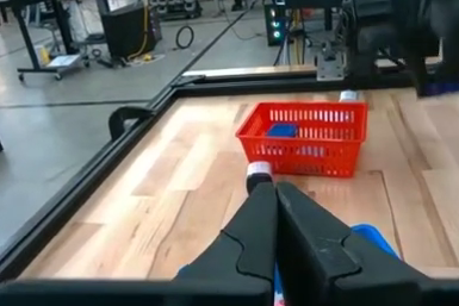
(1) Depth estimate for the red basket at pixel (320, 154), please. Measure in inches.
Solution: 17.6 in
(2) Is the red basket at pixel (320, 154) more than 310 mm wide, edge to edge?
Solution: nope
